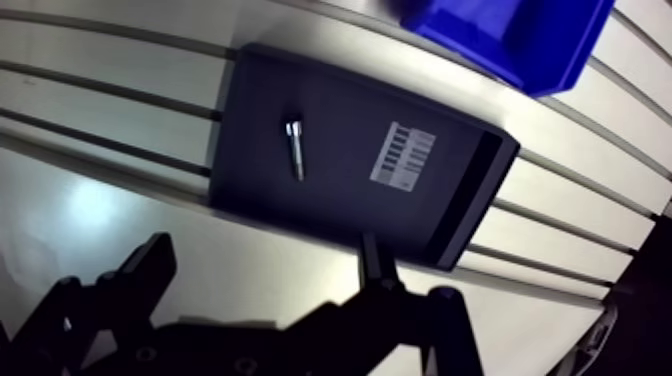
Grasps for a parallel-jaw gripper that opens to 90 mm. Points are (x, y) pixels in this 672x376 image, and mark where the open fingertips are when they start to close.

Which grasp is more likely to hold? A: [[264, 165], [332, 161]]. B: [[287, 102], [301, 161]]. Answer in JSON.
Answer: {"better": "A", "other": "finger_hits_object"}

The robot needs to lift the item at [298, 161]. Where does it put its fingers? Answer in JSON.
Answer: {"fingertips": [[275, 149], [319, 148]]}

